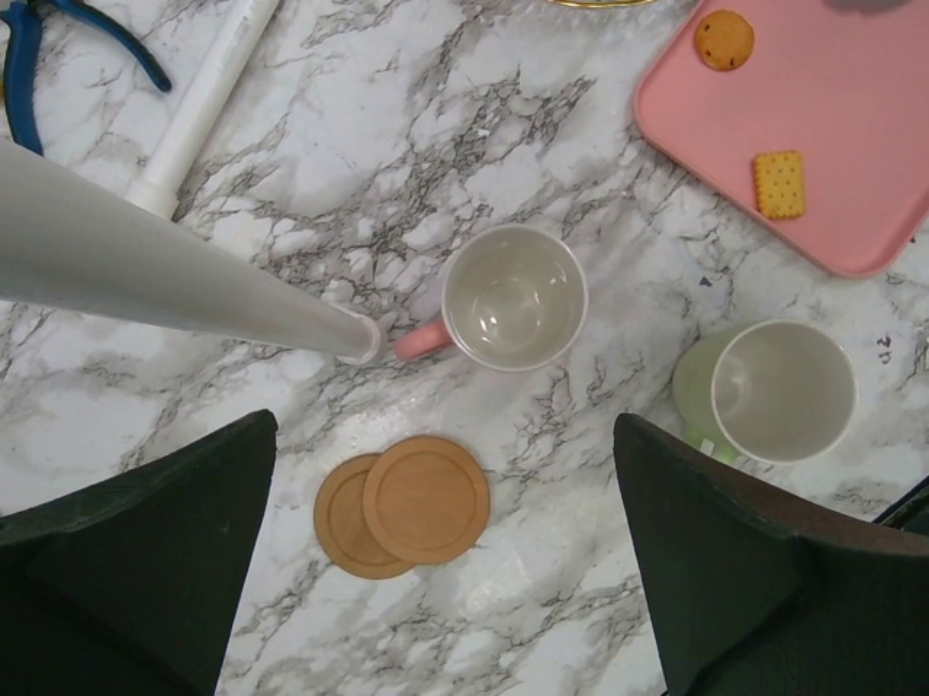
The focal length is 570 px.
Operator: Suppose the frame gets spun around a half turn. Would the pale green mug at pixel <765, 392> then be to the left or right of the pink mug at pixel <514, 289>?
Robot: left
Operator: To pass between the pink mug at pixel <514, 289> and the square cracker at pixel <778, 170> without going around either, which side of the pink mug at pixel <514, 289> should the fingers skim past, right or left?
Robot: right
